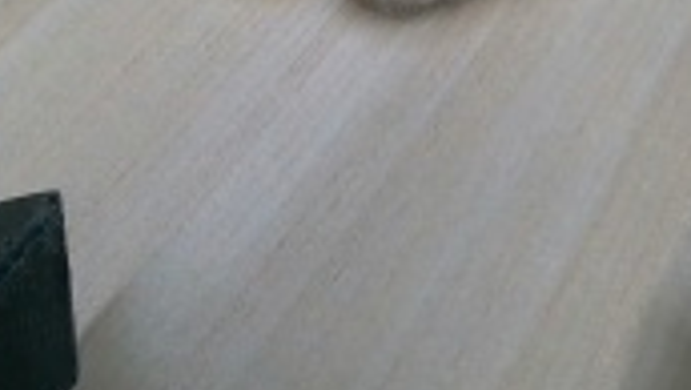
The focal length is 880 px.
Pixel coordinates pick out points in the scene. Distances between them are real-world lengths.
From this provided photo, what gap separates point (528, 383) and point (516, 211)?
0.074ft

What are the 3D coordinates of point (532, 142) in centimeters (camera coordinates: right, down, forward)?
(2.5, -0.7, 11.8)

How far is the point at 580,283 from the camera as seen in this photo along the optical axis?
108mm

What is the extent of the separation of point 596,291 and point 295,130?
44 mm

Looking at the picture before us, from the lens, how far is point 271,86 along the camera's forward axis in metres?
0.121

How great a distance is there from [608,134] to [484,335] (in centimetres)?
3.4

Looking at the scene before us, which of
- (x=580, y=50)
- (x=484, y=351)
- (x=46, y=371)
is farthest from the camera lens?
(x=580, y=50)

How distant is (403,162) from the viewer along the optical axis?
11.6 centimetres

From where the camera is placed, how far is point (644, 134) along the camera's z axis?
11.8cm

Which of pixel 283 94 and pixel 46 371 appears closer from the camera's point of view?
pixel 46 371

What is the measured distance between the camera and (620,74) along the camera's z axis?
123mm

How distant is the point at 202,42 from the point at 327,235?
1.39 inches

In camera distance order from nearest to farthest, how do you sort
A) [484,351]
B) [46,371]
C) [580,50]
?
[46,371] → [484,351] → [580,50]

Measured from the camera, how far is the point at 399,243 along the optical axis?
11.1 cm

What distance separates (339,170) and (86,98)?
0.121 feet

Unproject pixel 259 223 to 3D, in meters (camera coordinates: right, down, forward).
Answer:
(-0.011, 0.004, 0.112)

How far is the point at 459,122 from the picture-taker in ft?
0.390

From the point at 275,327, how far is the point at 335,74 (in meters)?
0.038

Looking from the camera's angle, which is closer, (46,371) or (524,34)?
(46,371)

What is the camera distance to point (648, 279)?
4.27 inches

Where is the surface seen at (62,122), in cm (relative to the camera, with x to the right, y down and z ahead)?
(-3.8, -1.0, 11.8)

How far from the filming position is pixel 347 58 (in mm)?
124
